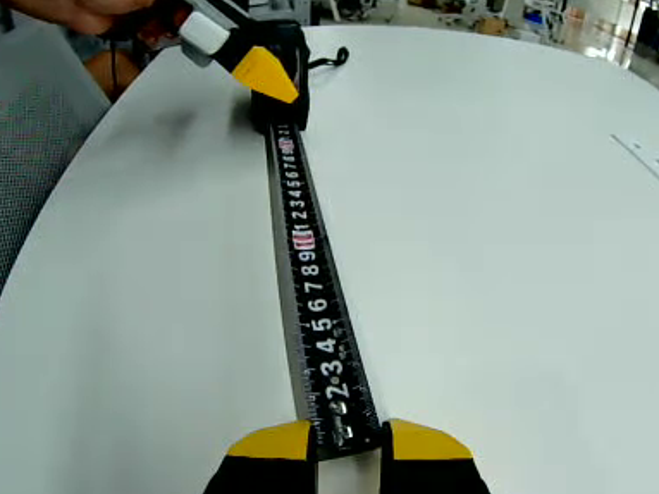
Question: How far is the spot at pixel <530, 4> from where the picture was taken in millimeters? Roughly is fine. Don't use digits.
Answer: Three thousand one hundred sixty-one millimetres.

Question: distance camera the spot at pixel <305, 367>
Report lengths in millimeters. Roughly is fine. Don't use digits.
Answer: One hundred twenty-eight millimetres.

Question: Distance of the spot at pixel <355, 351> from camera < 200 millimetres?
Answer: Yes.

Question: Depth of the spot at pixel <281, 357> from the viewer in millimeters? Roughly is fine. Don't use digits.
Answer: One hundred forty-six millimetres.

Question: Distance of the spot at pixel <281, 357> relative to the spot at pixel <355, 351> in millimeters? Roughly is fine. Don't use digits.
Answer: Thirty-three millimetres.

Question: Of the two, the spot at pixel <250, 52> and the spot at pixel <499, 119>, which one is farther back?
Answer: The spot at pixel <499, 119>.

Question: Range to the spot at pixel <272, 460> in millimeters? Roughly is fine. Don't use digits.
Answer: Eighty millimetres.

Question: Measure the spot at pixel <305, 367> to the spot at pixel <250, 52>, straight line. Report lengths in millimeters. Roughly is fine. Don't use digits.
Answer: Two hundred seven millimetres.

